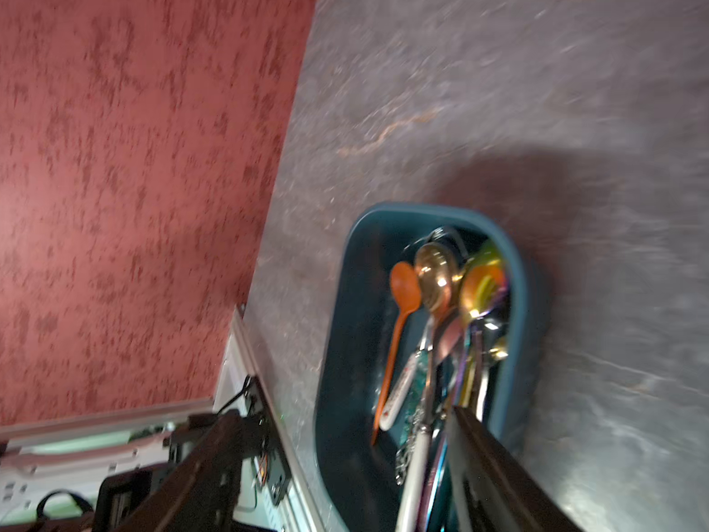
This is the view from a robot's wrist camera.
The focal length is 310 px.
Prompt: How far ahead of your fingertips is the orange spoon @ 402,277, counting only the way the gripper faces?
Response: 180 millimetres

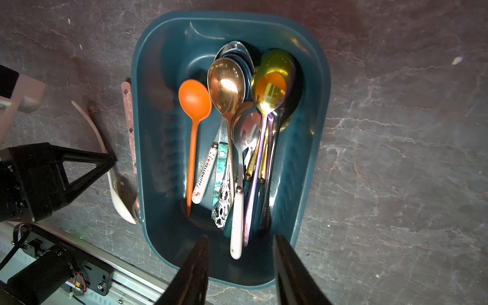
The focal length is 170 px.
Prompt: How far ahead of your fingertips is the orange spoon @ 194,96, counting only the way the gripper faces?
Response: 132 millimetres

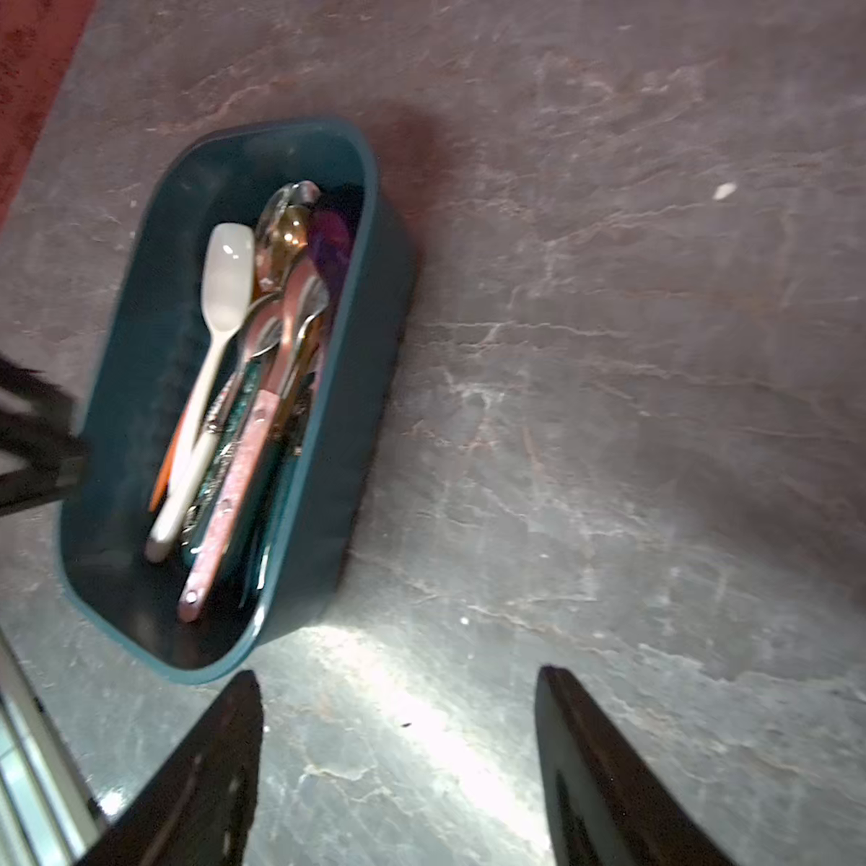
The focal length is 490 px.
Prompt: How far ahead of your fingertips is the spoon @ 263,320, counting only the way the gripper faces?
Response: 204 millimetres

